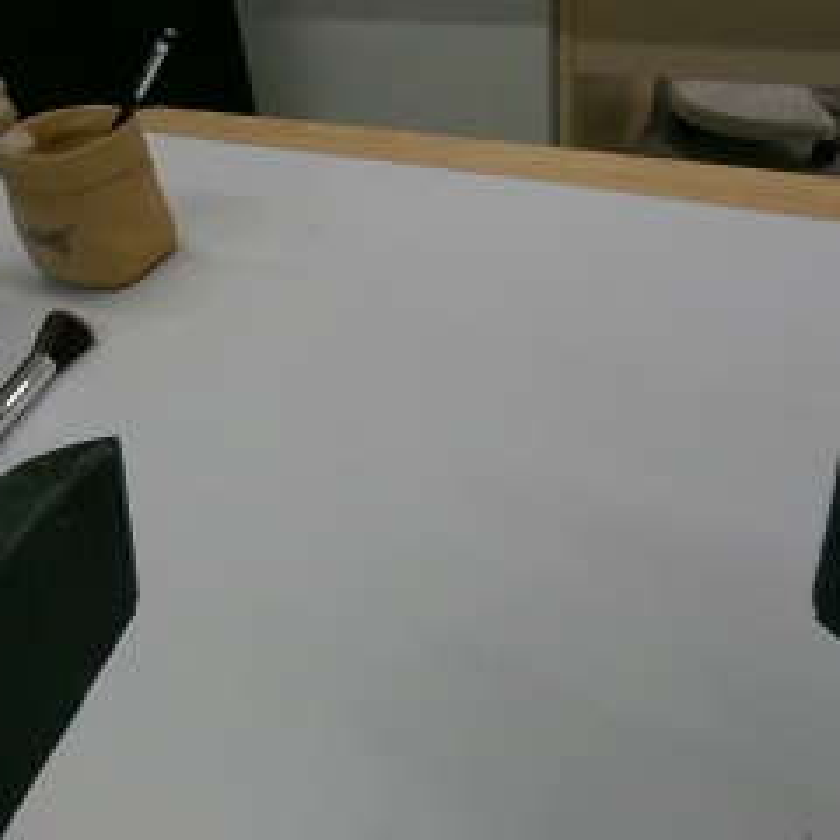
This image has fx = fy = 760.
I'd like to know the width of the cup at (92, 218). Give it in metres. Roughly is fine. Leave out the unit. 0.08
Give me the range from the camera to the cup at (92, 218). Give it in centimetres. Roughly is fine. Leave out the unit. 39
